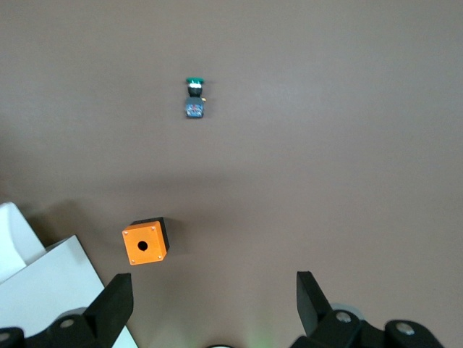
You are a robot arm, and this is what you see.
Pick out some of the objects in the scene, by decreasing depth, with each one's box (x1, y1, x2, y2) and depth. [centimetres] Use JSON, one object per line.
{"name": "orange and black cube", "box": [122, 218, 169, 265], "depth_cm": 57.8}
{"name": "small toy figurine", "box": [185, 77, 205, 118], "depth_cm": 57.3}

